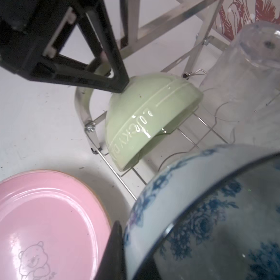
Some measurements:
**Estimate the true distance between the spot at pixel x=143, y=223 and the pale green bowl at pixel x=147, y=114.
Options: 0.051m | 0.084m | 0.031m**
0.084m

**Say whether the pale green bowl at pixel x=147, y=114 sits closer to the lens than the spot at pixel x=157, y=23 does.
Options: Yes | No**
Yes

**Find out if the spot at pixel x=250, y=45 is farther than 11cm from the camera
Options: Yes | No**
Yes

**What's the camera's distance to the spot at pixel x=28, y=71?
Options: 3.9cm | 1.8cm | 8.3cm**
8.3cm

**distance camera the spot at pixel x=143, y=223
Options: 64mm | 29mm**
64mm

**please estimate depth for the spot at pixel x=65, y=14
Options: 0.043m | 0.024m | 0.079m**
0.079m

